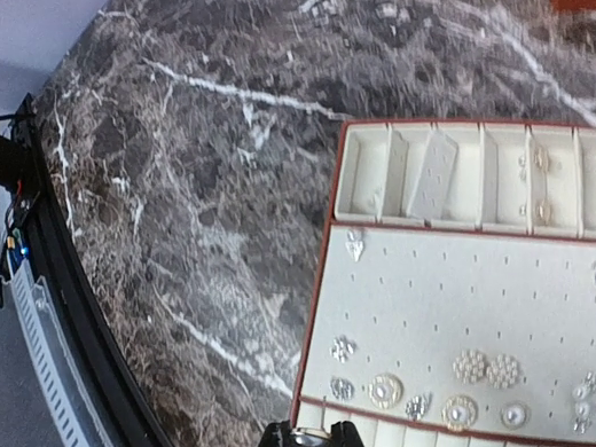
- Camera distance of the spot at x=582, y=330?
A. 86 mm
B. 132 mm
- B
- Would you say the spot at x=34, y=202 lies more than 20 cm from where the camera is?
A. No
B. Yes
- B
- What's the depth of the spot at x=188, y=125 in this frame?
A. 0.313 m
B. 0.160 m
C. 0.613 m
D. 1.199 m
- A
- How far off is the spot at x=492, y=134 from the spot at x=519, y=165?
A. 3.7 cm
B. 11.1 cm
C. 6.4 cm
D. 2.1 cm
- D
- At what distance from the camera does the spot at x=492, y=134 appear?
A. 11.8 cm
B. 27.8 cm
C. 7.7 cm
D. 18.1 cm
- D
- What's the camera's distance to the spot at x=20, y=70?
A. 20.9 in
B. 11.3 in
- A
